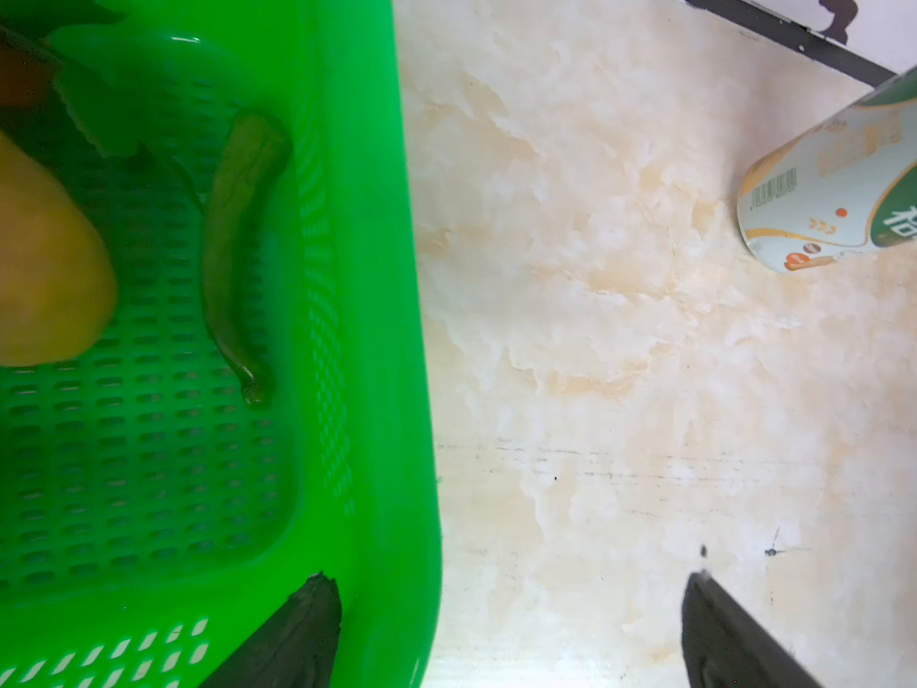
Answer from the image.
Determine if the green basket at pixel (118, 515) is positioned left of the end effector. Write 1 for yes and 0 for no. 1
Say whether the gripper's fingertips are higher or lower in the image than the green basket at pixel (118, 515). Lower.
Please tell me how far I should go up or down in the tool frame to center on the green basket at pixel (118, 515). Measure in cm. Down: 2.3 cm.
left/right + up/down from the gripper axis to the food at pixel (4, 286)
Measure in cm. Left: 12.3 cm, up: 5.6 cm.
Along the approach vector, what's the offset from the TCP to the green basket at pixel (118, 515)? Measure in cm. Around 4.9 cm.
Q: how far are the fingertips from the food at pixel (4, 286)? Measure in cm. Around 14.2 cm.
